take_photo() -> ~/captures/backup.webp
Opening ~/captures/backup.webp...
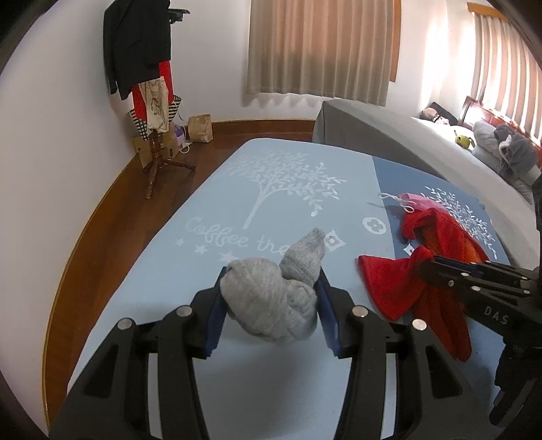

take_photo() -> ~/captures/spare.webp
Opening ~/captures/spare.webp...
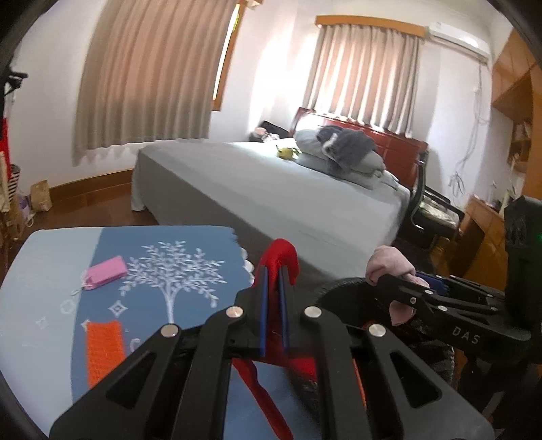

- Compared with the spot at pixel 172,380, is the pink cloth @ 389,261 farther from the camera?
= Yes.
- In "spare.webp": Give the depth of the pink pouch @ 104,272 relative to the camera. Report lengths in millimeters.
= 260
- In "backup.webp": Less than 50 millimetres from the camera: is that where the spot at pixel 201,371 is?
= No.
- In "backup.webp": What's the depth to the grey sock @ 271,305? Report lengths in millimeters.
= 79
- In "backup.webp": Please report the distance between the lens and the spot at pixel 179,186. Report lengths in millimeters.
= 1260
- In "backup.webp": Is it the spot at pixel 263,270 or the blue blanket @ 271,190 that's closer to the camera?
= spot at pixel 263,270
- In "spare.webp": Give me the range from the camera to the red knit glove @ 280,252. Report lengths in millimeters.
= 122
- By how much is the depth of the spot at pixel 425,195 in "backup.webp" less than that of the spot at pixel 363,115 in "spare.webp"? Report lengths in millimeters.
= 1788
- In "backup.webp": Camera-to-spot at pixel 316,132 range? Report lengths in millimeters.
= 1563
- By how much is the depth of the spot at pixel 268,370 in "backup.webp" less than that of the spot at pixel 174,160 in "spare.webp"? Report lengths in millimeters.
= 999
